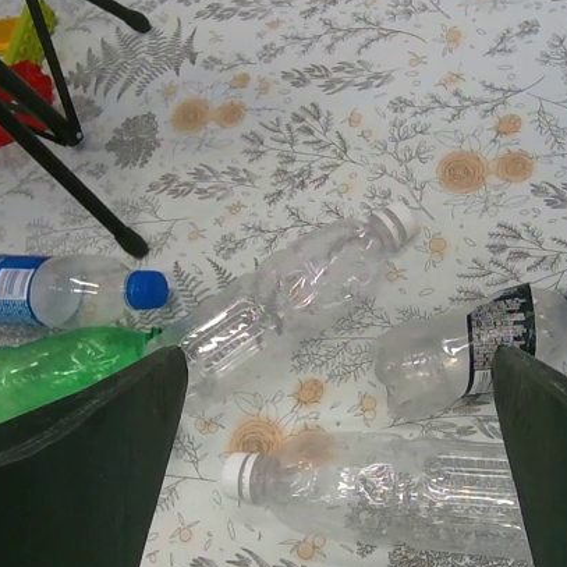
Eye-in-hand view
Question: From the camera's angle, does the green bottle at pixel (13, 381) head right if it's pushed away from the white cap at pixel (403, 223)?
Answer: no

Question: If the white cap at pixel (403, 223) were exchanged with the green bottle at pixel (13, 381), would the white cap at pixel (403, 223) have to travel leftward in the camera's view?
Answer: yes

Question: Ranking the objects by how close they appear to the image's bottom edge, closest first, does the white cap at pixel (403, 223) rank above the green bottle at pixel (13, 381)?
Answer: no

